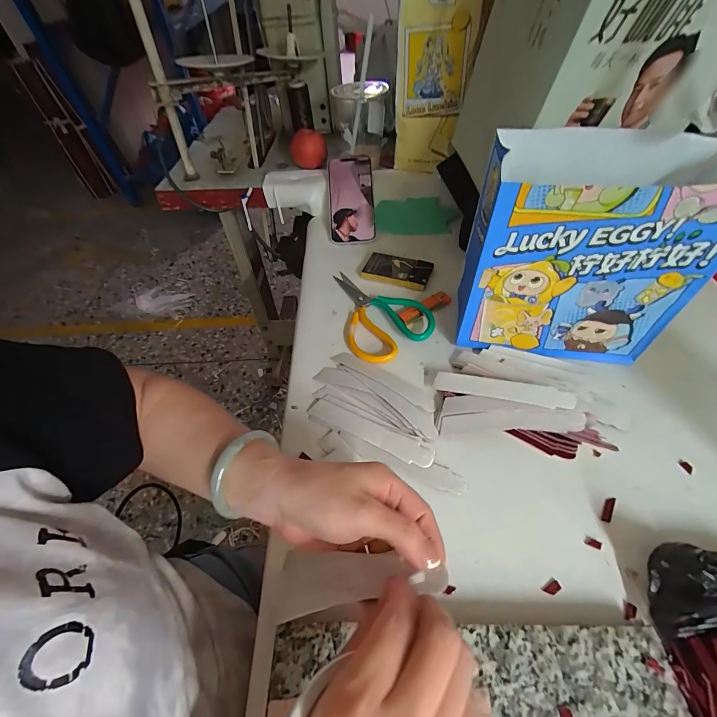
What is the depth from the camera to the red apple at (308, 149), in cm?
66.6
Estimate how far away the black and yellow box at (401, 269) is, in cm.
53.9
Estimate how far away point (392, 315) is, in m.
0.49
